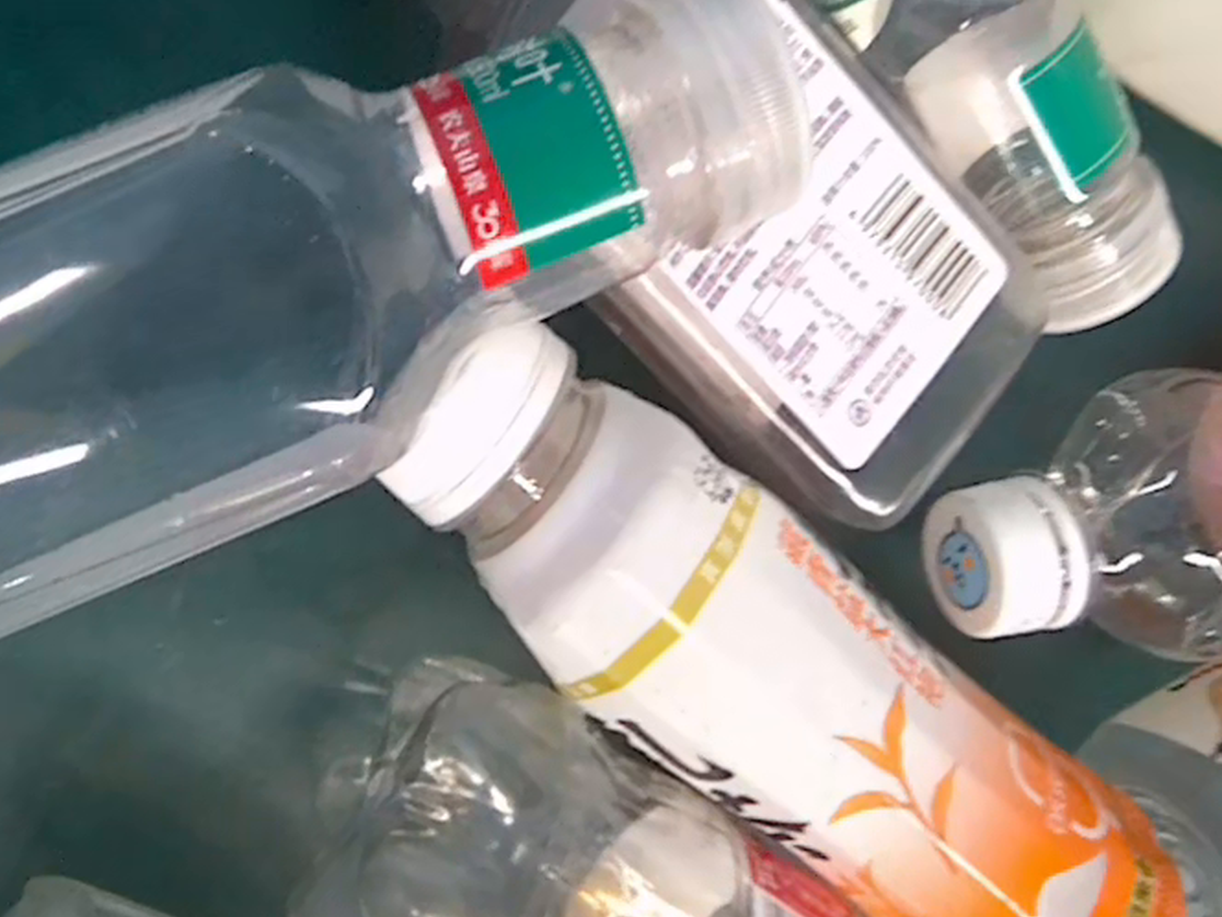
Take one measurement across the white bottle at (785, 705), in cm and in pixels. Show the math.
True size: about 4.6 cm
Edge pixels: (713, 798), (872, 595)
Apparent size = sqrt((872 - 713)^2 + (798 - 595)^2) = 258 px
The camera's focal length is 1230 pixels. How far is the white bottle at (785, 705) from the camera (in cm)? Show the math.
Distance from the camera = focal length * true size / apparent size = 1230 * 4.6 / 258 = 21.9 cm
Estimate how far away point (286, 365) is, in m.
0.177
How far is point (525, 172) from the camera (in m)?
0.185
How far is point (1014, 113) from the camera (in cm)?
25.0
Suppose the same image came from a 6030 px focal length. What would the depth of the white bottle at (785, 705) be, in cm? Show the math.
Distance from the camera = focal length * true size / apparent size = 6030 * 4.6 / 258 = 107.5 cm
